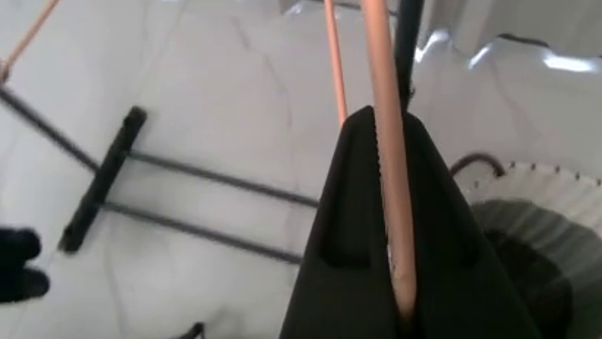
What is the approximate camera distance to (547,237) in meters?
0.890

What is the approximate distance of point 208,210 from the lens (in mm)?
1215

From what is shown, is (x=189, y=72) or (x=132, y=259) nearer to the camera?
(x=132, y=259)

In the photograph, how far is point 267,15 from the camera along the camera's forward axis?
4.671 ft

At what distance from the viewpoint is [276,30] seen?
1400 mm

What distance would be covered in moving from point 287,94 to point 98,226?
586mm

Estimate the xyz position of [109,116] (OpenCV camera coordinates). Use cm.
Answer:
(-52.7, -14.8, 134.5)

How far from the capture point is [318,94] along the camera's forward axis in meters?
1.311

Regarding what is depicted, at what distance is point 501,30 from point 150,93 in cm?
99.3

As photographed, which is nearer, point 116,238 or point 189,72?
point 116,238

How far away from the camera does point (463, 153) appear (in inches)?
47.51

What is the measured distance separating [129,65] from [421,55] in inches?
33.36

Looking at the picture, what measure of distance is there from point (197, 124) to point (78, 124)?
1.082 feet

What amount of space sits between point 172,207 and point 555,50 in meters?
1.117

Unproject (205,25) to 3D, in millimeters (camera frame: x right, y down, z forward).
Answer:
(-285, -435, 1431)

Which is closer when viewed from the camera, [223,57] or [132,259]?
[132,259]

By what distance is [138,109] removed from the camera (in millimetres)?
1305

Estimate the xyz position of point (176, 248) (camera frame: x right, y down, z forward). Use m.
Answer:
(-0.297, 0.188, 1.186)

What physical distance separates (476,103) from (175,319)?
932 millimetres

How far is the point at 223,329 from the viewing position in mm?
1109

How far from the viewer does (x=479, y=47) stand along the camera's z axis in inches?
49.02
